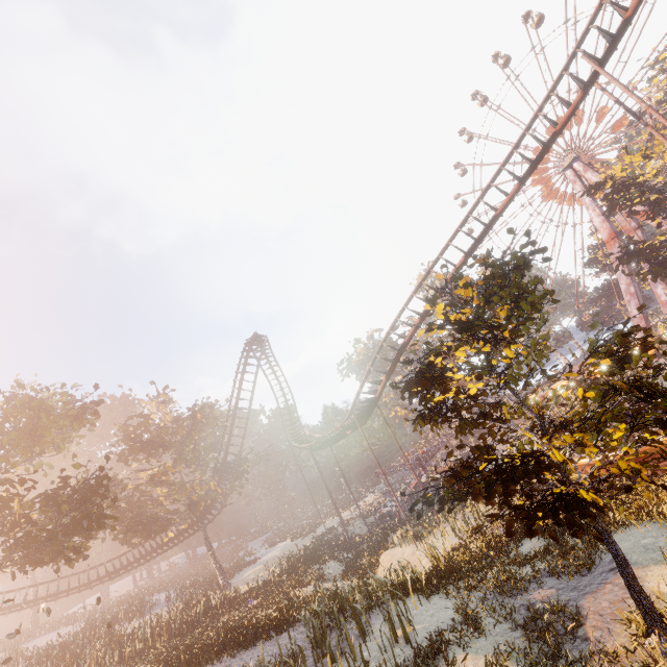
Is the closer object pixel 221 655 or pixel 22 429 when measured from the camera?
pixel 221 655

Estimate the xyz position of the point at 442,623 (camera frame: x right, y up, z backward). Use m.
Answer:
(3.11, -8.28, -9.52)

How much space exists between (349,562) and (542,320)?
85.2 feet

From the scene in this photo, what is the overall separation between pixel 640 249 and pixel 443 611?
35379 mm

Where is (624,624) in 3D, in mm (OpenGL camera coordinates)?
(5848, -5848, -6695)

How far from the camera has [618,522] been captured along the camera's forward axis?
412 inches

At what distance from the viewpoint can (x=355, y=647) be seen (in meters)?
10.2

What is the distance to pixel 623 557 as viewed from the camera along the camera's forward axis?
6285 millimetres

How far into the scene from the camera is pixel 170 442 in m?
39.4

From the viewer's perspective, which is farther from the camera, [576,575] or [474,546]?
[474,546]

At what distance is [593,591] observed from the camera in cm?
810

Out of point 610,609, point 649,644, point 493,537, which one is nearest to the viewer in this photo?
point 649,644

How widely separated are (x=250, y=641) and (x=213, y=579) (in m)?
32.1

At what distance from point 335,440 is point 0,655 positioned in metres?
47.6

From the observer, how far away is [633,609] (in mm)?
7059

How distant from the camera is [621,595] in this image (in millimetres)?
7559

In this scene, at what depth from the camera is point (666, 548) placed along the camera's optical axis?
8266 millimetres

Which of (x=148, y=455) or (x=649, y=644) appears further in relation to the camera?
(x=148, y=455)

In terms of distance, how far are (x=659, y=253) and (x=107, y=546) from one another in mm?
96412

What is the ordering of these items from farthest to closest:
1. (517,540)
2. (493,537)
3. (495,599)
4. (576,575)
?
1. (493,537)
2. (517,540)
3. (495,599)
4. (576,575)

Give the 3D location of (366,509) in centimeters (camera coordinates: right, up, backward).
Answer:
(422, -2256, -4284)

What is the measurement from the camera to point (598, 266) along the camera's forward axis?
189 feet

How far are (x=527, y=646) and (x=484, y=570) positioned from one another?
192 inches
